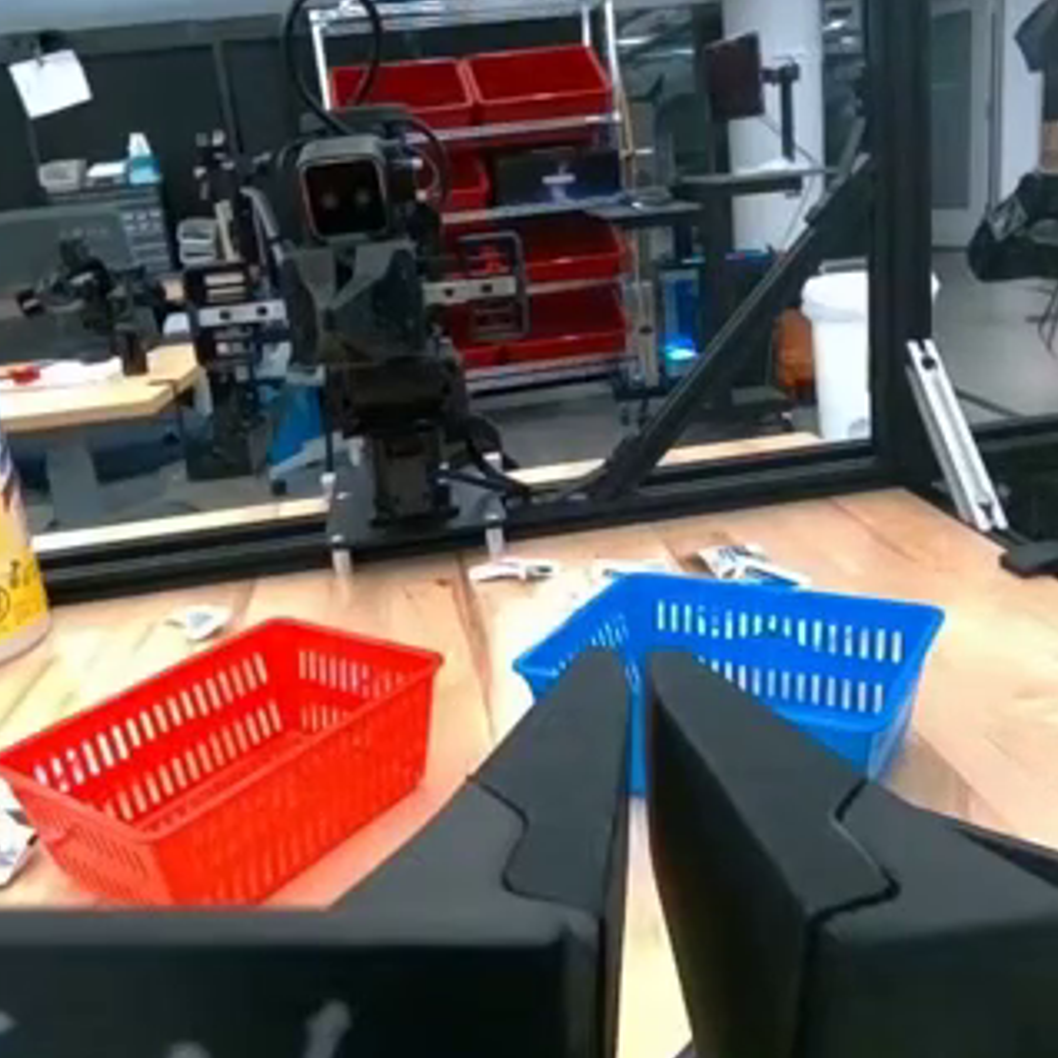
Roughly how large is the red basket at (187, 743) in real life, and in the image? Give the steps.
True span ≈ 15.7 cm
Opposite edges: (58, 861), (434, 676)
Span in the image = √((434 − 58)² + (861 − 676)²) = 419 px
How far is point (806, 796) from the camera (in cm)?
7.2
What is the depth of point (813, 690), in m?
0.478
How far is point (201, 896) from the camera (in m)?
0.375
